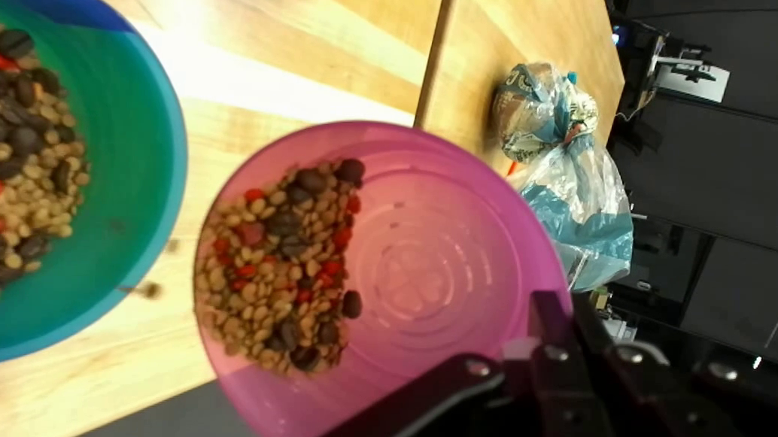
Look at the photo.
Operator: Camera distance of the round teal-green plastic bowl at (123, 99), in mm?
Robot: About 201 millimetres
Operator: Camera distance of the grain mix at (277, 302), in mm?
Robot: About 176 millimetres
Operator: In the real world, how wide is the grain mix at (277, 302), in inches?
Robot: About 1.8 inches
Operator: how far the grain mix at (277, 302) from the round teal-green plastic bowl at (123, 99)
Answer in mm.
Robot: About 100 millimetres
